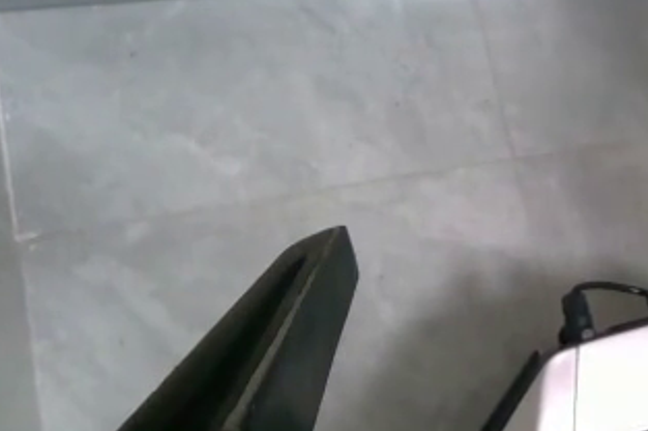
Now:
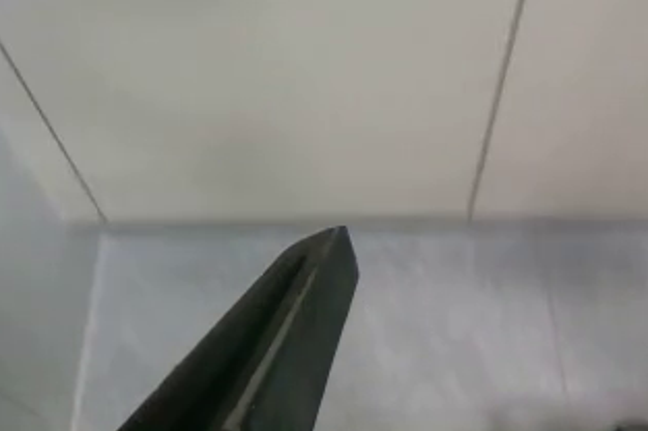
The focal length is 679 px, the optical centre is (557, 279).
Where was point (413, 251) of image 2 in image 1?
[333, 7]
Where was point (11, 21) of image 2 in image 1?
out of view
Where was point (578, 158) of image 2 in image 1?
out of view
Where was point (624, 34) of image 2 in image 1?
out of view
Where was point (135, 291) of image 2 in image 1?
[39, 74]
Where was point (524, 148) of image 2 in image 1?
out of view
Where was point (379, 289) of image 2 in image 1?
[302, 52]
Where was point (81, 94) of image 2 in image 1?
out of view
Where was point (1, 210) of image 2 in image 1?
out of view
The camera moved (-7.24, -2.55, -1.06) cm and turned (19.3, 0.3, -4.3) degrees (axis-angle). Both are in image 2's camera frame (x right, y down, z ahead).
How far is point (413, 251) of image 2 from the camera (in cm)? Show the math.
Same point in image 1: (333, 7)
Lens distortion: small
Without the rotation = (333, 7) rotated by (-19.3, -0.3, 4.3) degrees = (357, 234)
Shift in x = 357 - 413 = -56 px
Pixels from centre = 357 - 557 = -200 px
Depth = (focal length * move right - pixels from centre * move ahead) / shift = (679 * (-7.24) - (-200) * (-1.06)) / (-56) = (-4915.96 - 212) / (-56) = -5127.96 / (-56) = 91.6 cm
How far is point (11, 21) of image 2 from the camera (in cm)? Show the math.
Same point in image 1: out of view, so can't triangulate
Depth by eye ≈ 49.1 cm
